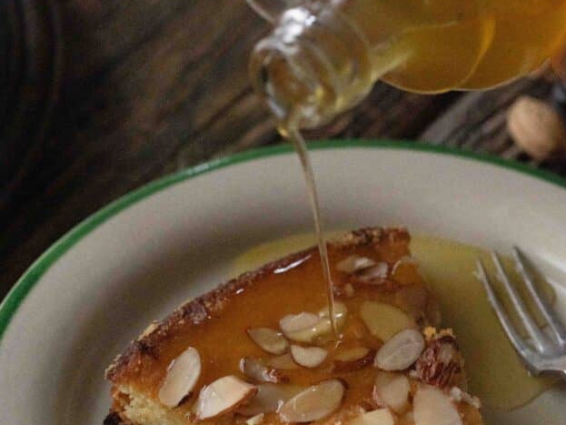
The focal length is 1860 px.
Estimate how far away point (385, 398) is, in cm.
52.5
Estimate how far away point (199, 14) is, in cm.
71.8
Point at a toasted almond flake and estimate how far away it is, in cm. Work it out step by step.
Pixel: (313, 402)
Edges: (281, 419), (345, 386)
Apparent span = √((345 − 281)² + (419 − 386)²) = 72 px
Real span ≈ 2.0 cm
Distance = focal length × real span / apparent span = 1860 × 2.0 / 72 = 51.7 cm
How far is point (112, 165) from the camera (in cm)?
64.7
